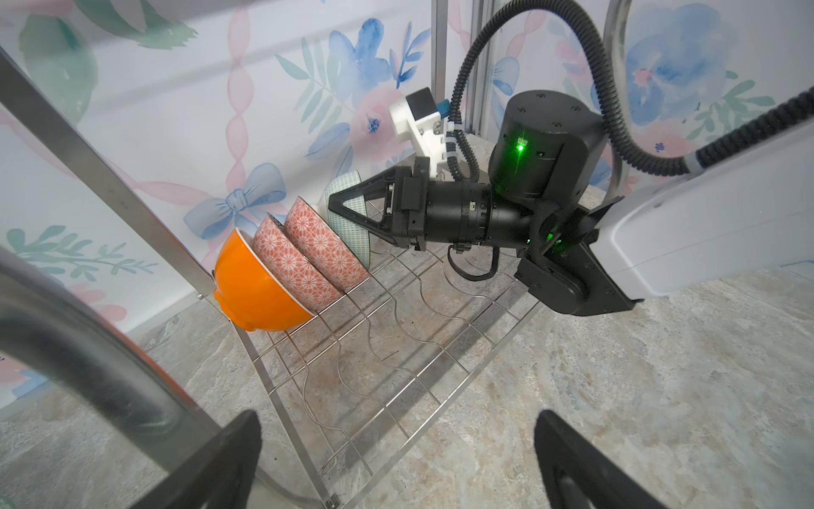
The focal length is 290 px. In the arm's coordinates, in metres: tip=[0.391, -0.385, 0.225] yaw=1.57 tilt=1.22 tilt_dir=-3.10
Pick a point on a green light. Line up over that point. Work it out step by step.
Green light: pixel (520, 146)
Spot straight below the gripper: (426, 499)
Offset right in the picture ≈ 0.084 m
Offset up in the picture ≈ 0.155 m
Picture right, in the arm's axes = (cos(yaw), sin(yaw)) = (cos(1.57), sin(1.57)) = (0.001, 1.000)
Picture up, in the arm's axes = (-sin(yaw), cos(yaw)) = (-1.000, 0.001)
Move = offset right × picture right + offset up × picture up = 0.084 × (0.001, 1.000) + 0.155 × (-1.000, 0.001) = (-0.155, 0.084) m
New position = tip + move = (0.391, -0.385) + (-0.155, 0.084) = (0.236, -0.301) m
Distance to move = √((-0.155)² + 0.084²) = 0.176 m
Lined up before moving (within 0.02 m)? 0.176 ≥ 0.02, so no
